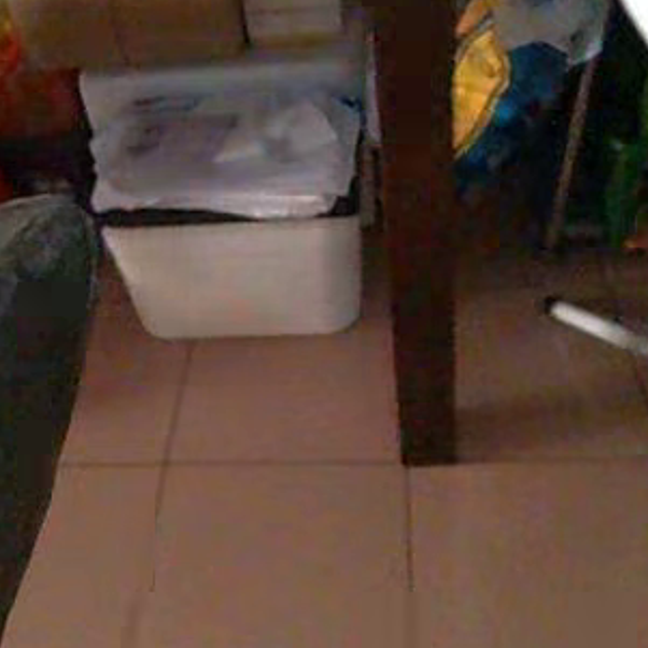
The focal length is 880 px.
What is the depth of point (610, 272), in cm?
115.0
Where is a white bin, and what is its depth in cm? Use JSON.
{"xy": [276, 276], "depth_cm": 104.7}
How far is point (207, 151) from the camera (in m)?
1.027
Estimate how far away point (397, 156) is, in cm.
68.8
